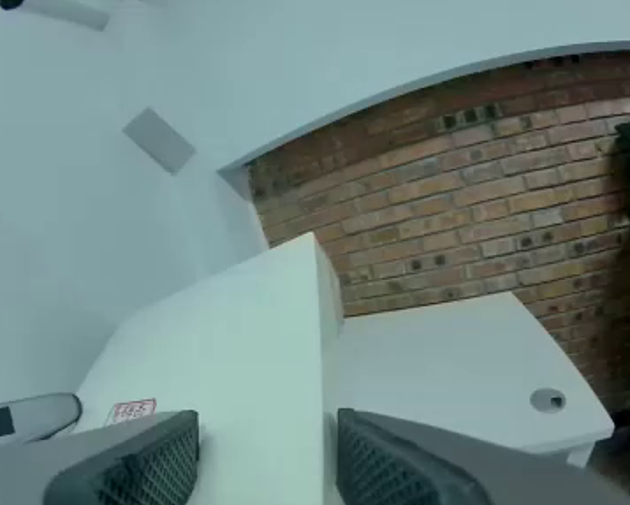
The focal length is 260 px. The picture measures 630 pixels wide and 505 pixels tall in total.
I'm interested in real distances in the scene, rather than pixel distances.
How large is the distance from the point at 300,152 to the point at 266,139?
0.172m

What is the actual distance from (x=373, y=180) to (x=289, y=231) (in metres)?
0.371

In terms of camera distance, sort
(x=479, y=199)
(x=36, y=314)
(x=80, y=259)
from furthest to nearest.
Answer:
(x=479, y=199), (x=80, y=259), (x=36, y=314)

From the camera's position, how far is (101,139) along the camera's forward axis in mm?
638

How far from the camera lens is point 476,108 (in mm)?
788

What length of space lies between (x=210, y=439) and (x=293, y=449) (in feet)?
0.132

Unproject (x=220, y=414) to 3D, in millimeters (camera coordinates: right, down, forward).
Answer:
(-41, 76, 105)

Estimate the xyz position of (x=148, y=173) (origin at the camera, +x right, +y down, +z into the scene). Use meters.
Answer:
(-0.550, -0.283, 0.778)

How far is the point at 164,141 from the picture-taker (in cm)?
80.0

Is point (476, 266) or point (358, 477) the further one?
point (476, 266)

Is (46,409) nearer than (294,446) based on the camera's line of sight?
No

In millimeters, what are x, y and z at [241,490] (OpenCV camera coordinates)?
(-25, 96, 81)

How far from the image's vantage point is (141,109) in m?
0.780

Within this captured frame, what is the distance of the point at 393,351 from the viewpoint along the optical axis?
0.773m

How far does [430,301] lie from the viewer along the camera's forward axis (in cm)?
94.1

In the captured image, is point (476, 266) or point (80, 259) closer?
point (80, 259)

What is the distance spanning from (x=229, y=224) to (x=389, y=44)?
76.2 centimetres

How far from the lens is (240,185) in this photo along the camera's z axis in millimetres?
1034

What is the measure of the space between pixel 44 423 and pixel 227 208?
887 millimetres

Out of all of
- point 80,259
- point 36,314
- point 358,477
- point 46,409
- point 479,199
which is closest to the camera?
point 358,477

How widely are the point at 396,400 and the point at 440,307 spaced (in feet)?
1.419

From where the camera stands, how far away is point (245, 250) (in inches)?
38.04

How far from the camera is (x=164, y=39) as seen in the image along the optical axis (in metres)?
0.857
